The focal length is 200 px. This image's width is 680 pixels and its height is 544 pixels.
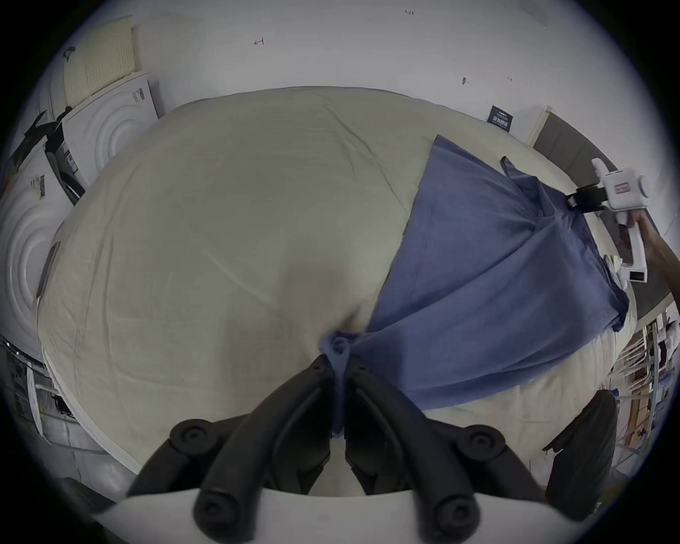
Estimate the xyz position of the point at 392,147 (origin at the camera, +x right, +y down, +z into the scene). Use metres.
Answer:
(0.079, -0.190, 0.259)

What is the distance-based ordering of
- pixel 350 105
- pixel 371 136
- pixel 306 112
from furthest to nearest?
pixel 350 105 → pixel 306 112 → pixel 371 136

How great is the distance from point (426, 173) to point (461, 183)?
5.3cm

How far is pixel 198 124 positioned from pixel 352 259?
1.848 ft

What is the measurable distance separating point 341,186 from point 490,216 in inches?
7.36

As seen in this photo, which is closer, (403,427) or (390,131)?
(403,427)

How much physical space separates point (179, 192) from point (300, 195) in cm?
16.8

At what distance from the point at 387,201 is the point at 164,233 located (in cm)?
23.7

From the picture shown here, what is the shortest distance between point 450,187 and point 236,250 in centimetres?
24.5

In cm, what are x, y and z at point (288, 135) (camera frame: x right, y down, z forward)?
(-8.2, -21.8, 26.3)

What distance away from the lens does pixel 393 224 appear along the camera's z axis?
175 millimetres

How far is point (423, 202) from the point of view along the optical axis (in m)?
0.19

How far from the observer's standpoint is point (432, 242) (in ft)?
0.57

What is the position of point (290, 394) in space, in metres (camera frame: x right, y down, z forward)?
(-0.020, 0.049, 0.070)

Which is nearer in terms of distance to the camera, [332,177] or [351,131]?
[332,177]

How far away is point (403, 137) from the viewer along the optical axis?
0.29m

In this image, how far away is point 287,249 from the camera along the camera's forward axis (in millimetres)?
155

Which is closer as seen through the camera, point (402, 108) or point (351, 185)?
point (351, 185)

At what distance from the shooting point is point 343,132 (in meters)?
0.27

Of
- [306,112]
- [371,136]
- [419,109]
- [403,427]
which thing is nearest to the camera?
[403,427]

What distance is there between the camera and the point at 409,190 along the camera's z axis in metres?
0.20

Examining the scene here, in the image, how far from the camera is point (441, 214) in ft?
0.62

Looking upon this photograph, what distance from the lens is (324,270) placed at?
14.9cm
